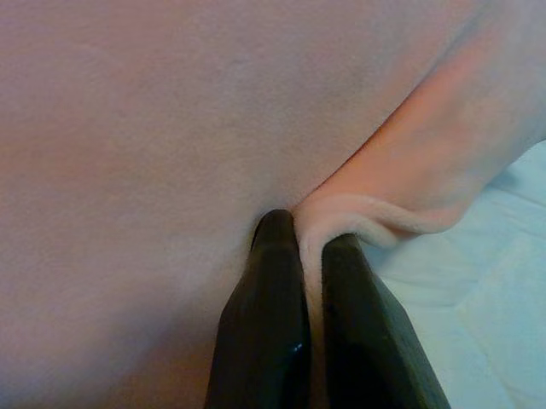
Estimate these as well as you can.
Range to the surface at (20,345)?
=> That's 2.9 inches.
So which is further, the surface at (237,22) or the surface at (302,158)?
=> I'd go with the surface at (302,158).
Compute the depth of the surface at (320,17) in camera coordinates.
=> 3.0 inches or so.
